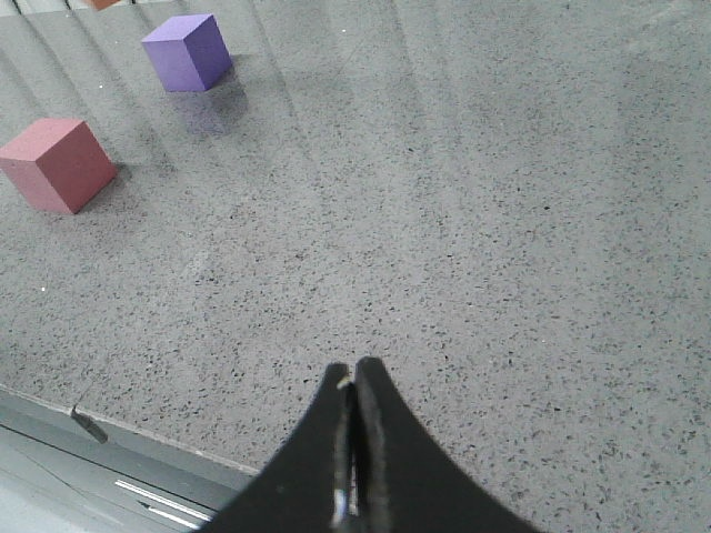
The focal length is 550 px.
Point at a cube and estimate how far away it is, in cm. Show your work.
Position in the image: (56, 161)
Edge pixels: (28, 126), (86, 201)
Apparent size = √((86 − 28)² + (201 − 126)²) = 95 px
Actual size ≈ 8.3 cm
Distance = focal length × actual size ÷ apparent size = 550 × 8.3 ÷ 95 = 48.1 cm
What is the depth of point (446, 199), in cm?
38.8
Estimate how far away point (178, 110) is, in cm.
58.9
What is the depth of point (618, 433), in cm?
24.9
